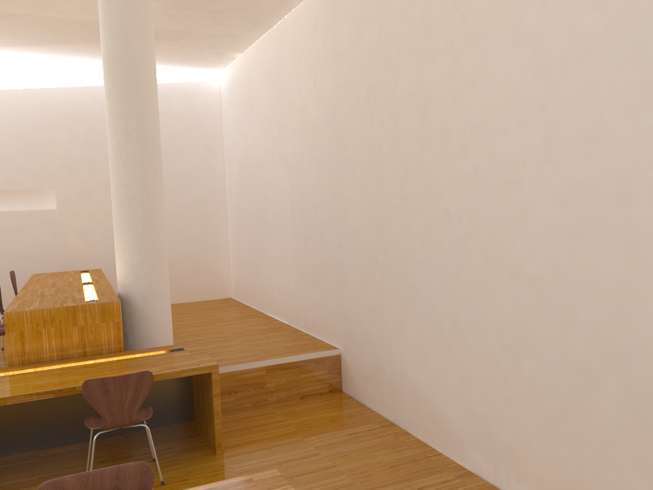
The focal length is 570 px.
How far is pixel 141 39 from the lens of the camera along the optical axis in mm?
4606

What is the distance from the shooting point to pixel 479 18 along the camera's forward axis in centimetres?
303

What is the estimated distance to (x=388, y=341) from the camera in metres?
4.16

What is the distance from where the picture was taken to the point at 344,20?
4463mm

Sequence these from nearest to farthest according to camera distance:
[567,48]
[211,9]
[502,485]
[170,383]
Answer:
[567,48]
[502,485]
[170,383]
[211,9]

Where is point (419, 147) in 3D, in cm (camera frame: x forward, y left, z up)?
(362, -60, 63)

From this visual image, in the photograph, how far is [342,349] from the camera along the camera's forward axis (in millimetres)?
4893

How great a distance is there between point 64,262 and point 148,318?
10.9 feet

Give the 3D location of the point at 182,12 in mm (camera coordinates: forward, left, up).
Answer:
(5441, 1384, 2236)

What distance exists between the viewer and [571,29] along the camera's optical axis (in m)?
2.49

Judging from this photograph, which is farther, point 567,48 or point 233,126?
point 233,126

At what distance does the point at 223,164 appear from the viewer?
26.7 feet

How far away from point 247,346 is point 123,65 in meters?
2.61

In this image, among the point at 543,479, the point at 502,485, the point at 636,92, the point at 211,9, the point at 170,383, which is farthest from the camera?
the point at 211,9

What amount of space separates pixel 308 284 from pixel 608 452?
11.2ft

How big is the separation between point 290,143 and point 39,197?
3811mm

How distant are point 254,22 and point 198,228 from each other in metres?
3.23

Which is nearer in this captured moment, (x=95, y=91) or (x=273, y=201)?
(x=273, y=201)

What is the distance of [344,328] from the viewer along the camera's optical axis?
4832 mm

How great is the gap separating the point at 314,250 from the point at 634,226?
10.9ft

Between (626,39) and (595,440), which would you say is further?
(595,440)

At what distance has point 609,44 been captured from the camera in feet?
7.62

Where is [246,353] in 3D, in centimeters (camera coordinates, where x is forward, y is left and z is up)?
(492, 70, -94)
